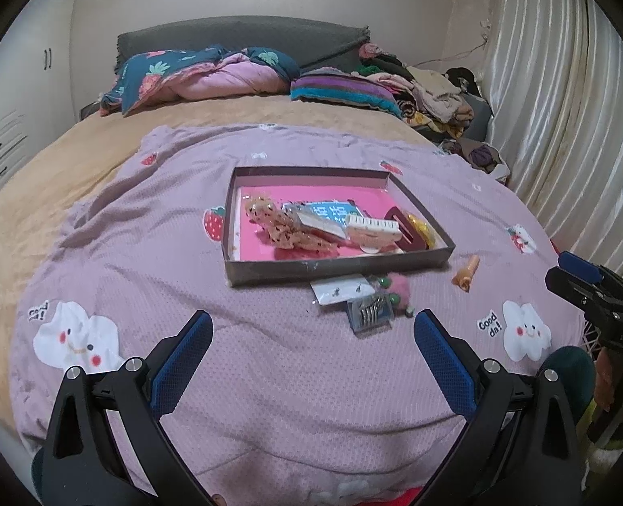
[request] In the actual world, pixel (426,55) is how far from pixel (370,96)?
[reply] About 1434mm.
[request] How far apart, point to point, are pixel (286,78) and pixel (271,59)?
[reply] About 143mm.
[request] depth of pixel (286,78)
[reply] About 1103mm.
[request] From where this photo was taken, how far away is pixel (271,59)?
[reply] About 1007mm.
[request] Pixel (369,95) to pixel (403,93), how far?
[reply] About 551mm.
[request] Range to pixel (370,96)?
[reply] About 1097mm.
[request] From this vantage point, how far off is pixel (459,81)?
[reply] About 1486mm.
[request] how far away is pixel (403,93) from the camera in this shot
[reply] About 1404mm.
